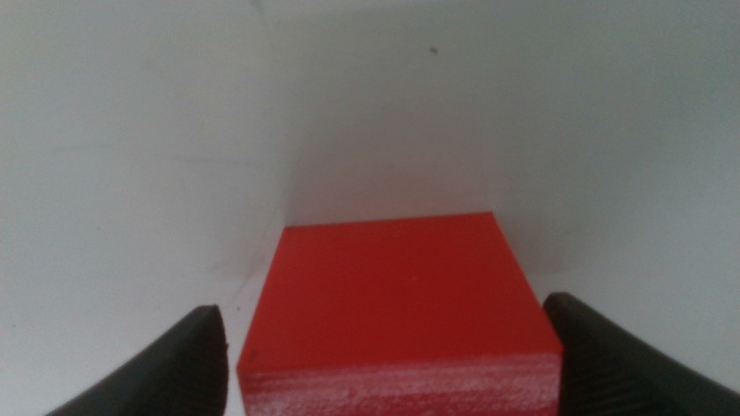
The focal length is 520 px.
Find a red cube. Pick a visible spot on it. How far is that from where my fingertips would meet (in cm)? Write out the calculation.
Where the fingertips would meet: pixel (392, 336), depth ≈ 11.9 cm
Red cube: pixel (399, 305), depth ≈ 10.1 cm
Ahead = object depth - fingertip depth = 10.1 - 11.9 = -1.8 cm
Right of the fingertips ≈ 0.1 cm
Down from the fingertips ≈ -1.0 cm
Distance = √(ahead² + right² + down²) = √((-1.8)² + 0.1² + (-1.0)²) = 2.1 cm
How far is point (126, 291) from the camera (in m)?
0.14
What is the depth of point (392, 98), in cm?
11.7
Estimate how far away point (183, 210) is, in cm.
12.7
